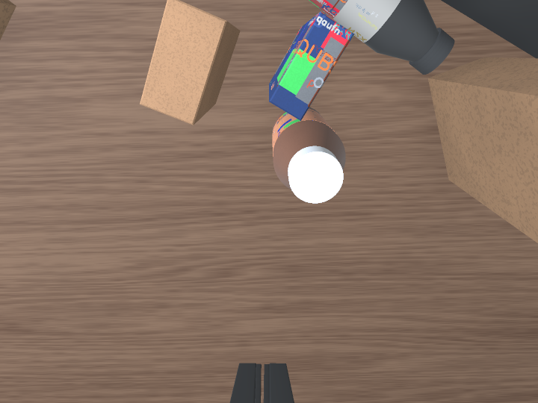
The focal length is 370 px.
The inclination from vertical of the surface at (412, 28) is 69 degrees.
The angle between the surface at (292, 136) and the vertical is 23 degrees.
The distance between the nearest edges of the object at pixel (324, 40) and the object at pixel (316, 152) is 9 millimetres.
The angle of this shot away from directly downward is 22 degrees.
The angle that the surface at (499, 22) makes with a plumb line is 0 degrees.
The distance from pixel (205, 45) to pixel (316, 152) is 84 millimetres.
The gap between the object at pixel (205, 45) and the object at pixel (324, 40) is 35 millimetres.
